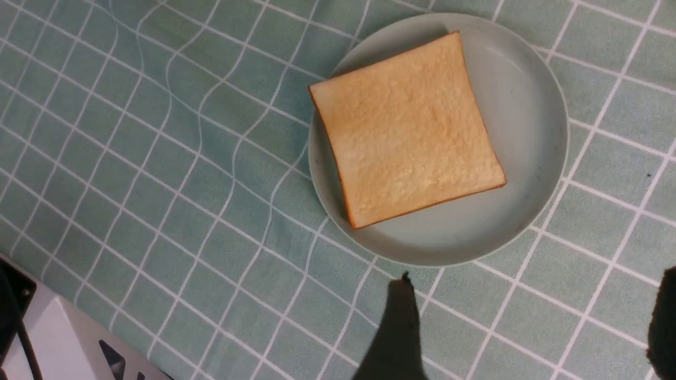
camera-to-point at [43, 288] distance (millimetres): 472
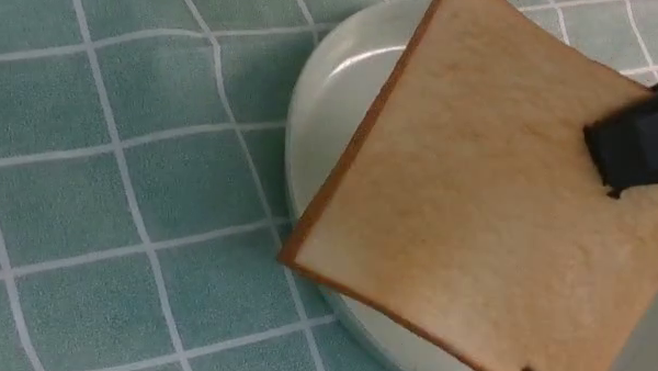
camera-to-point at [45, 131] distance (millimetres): 331
